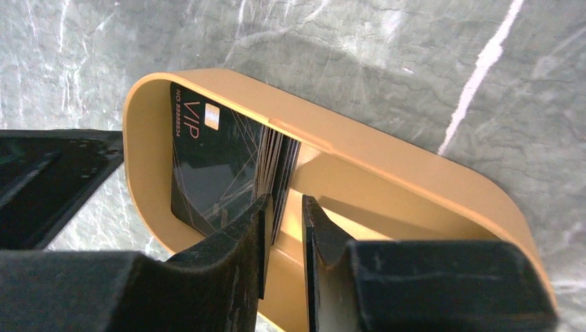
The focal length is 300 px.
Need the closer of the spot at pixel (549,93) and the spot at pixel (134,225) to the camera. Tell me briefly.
I'd say the spot at pixel (549,93).
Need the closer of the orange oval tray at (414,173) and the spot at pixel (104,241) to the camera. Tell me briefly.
I'd say the orange oval tray at (414,173).
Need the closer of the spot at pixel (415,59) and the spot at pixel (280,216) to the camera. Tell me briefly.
I'd say the spot at pixel (415,59).
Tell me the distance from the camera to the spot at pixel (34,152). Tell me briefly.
Depth: 13.4 centimeters.
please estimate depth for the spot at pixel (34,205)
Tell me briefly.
13.3 centimeters.
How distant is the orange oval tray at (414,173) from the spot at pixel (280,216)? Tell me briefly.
roughly 8.8 centimeters
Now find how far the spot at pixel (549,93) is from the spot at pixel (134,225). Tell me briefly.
30.3 centimeters
